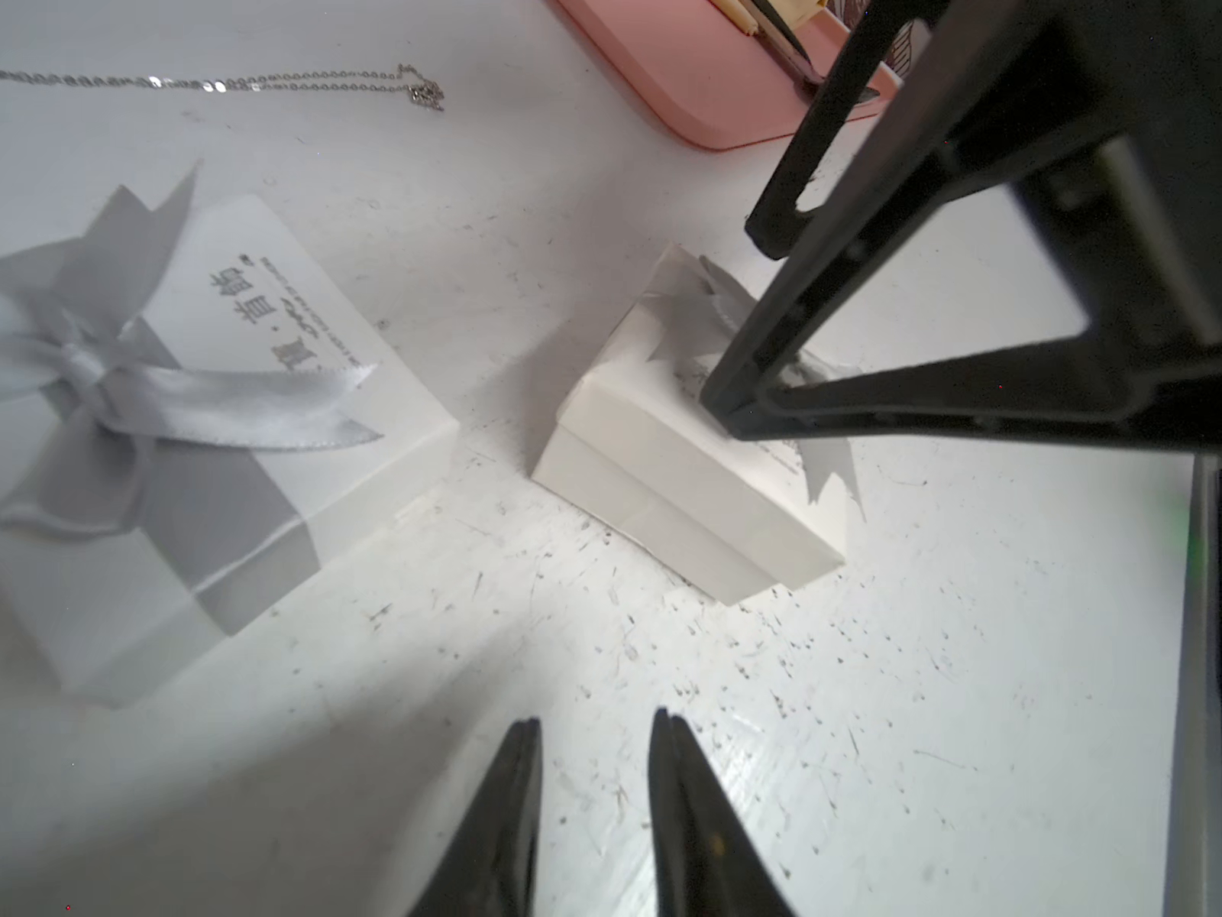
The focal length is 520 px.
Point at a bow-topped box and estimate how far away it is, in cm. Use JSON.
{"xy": [733, 510], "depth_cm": 12.5}
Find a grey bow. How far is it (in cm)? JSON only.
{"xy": [0, 338], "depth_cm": 8.6}
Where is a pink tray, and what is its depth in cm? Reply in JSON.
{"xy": [708, 78], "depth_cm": 31.6}
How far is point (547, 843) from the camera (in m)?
0.117
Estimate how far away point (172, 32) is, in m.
0.185
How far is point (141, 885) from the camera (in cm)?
9.3
